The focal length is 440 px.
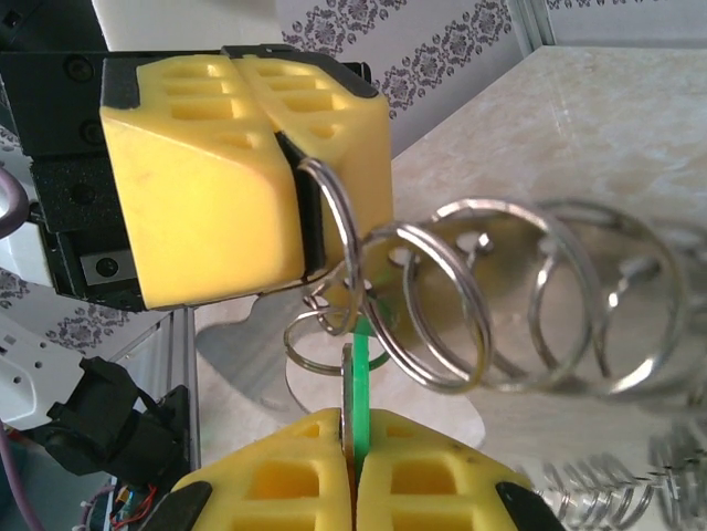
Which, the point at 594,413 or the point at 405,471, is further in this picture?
the point at 594,413

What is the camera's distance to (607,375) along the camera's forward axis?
0.966 feet

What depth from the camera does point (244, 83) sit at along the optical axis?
83 millimetres

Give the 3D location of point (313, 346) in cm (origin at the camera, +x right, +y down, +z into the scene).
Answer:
(-4.5, 8.5, 48.1)

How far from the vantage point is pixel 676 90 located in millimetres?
453

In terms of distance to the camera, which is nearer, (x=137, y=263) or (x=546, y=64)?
(x=137, y=263)

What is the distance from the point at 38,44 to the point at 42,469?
648 millimetres

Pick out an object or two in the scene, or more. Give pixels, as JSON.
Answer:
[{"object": "keyring", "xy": [361, 389]}]

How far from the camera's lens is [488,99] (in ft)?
2.174

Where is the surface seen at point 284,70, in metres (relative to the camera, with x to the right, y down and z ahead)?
(-0.016, -0.045, 0.097)

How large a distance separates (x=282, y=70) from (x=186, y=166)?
0.048m

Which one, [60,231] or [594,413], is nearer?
[60,231]

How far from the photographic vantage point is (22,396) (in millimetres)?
353

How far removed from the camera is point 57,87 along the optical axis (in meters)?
0.106

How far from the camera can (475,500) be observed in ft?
0.195

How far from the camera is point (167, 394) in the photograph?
0.554 metres

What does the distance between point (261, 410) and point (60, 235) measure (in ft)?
1.199

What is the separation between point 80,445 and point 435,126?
668 mm
